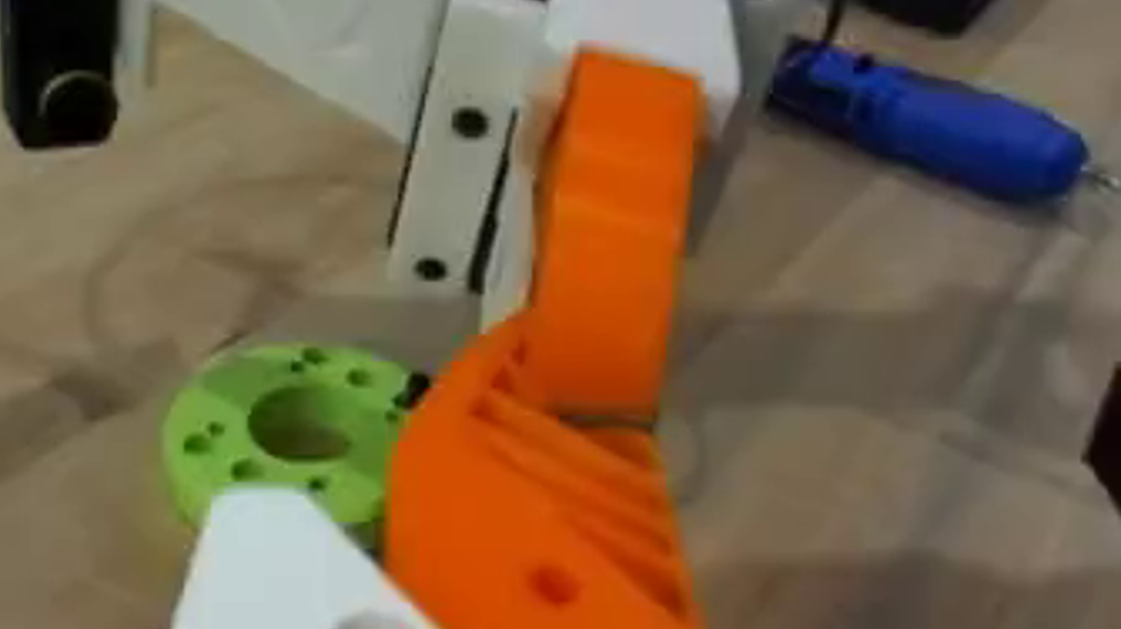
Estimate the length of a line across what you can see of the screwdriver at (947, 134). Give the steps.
True size ≈ 4.5 cm
Endpoints: (933, 177), (963, 88)
Size in the image = √((963 − 933)² + (177 − 88)²) = 94 px
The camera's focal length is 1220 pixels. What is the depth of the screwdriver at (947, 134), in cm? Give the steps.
Depth = focal length × true size ÷ size in the image = 1220 × 4.5 ÷ 94 = 58.4 cm
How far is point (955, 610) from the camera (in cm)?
38.7
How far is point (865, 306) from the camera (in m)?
0.520
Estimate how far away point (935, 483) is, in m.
0.434
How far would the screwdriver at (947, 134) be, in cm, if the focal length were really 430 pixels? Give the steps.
Depth = focal length × true size ÷ size in the image = 430 × 4.5 ÷ 94 = 20.6 cm
